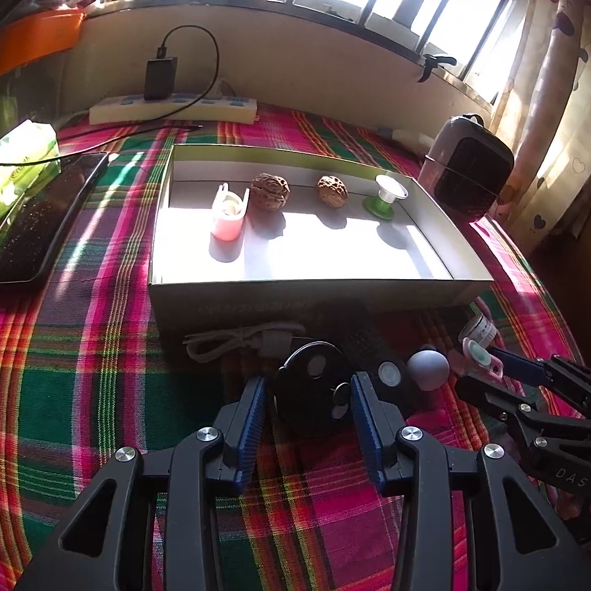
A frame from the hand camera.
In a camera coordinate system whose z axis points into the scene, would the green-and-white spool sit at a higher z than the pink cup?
yes
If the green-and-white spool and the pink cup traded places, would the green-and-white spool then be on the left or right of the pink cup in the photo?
left
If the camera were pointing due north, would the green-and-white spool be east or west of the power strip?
east
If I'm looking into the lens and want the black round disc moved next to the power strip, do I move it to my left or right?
right
